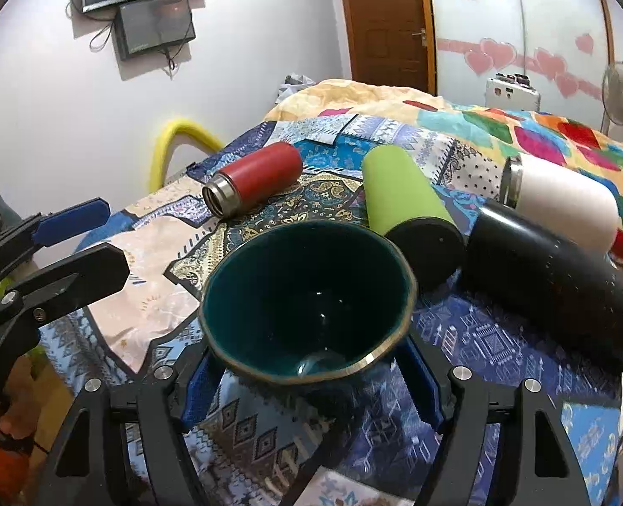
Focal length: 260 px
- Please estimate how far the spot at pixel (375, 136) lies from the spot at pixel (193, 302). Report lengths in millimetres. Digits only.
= 458
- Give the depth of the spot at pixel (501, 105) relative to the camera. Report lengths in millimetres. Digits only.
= 1099
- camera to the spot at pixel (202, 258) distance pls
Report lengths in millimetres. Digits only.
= 245
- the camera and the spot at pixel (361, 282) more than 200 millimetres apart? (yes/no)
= no
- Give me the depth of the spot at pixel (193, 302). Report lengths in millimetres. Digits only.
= 203
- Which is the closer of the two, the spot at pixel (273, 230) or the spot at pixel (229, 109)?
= spot at pixel (273, 230)
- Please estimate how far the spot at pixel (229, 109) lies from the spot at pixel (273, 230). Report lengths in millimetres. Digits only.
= 1576
